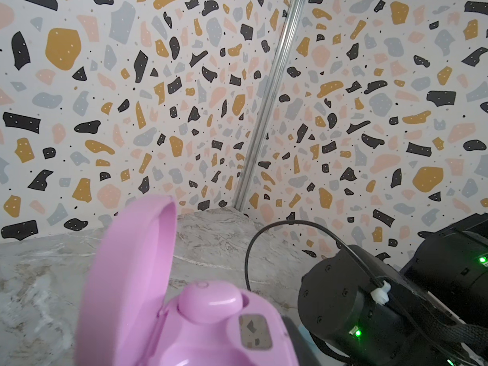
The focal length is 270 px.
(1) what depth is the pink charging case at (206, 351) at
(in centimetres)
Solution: about 7 centimetres
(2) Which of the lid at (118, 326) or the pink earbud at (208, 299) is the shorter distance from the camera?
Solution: the lid
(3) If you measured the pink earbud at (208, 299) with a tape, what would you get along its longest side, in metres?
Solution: about 0.02 metres
